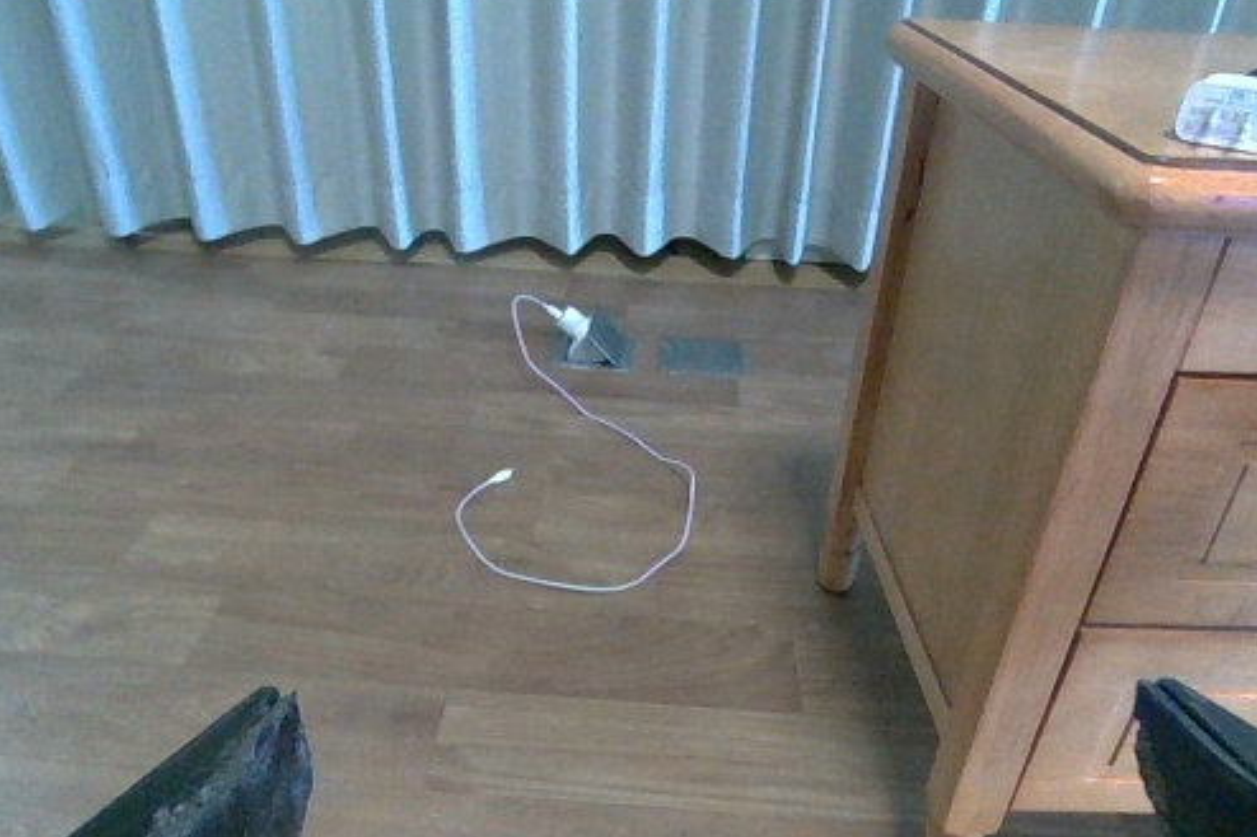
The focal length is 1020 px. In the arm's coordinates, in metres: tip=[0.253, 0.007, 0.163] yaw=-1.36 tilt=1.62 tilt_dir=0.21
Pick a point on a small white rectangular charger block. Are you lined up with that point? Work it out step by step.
Small white rectangular charger block: at (1237, 115)
Spot straight below the gripper: below the image
Gap right in the image ≈ 0.249 m
Gap up in the image ≈ 0.364 m
Image right, in the arm's axes = (cos(yaw), sin(yaw)) = (cos(-1.36), sin(-1.36)) = (0.209, -0.978)
Image up, in the arm's axes = (-sin(yaw), cos(yaw)) = (0.978, 0.209)
Move = gap right · image right + gap up · image up = 0.249 · (0.209, -0.978) + 0.364 · (0.978, 0.209) = (0.408, -0.167) m
New position = tip + move = (0.253, 0.007) + (0.408, -0.167) = (0.661, -0.160) m
Distance to move = √(0.408² + (-0.167)²) = 0.441 m
Lined up (within 0.02 m)? 0.441 ≥ 0.02, so no
